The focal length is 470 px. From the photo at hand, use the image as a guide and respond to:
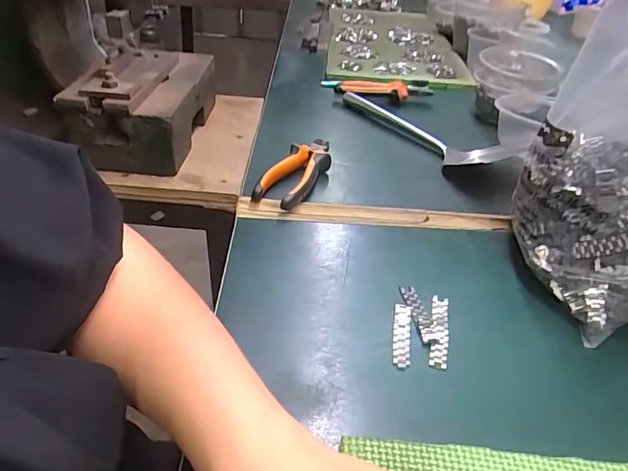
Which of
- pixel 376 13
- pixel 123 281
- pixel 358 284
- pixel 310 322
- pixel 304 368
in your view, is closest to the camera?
pixel 123 281

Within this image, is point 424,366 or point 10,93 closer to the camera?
point 424,366

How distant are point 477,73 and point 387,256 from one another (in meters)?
0.437

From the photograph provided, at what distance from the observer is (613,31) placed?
369 millimetres

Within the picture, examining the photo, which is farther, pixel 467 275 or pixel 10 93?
pixel 10 93

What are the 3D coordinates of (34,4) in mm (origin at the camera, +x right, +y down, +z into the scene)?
(-316, -262, 515)

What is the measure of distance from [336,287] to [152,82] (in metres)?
0.384

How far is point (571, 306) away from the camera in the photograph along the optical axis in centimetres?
41.9

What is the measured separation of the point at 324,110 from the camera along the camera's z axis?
2.591 feet

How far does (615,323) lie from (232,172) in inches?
16.33

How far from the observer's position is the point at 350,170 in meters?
0.610

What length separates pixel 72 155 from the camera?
285 mm

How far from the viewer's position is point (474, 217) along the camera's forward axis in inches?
20.95

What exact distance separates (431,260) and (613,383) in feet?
0.550

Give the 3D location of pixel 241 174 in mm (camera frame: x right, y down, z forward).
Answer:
(-90, -74, 578)

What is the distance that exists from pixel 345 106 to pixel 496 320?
19.04 inches

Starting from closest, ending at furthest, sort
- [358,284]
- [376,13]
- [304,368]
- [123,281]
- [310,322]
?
[123,281], [304,368], [310,322], [358,284], [376,13]

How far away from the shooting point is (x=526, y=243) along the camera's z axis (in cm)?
44.7

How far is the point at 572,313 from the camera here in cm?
41.8

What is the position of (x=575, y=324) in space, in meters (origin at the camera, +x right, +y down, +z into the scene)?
(0.219, 0.076, 0.416)

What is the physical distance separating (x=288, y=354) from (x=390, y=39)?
959mm

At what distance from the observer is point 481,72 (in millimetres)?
749
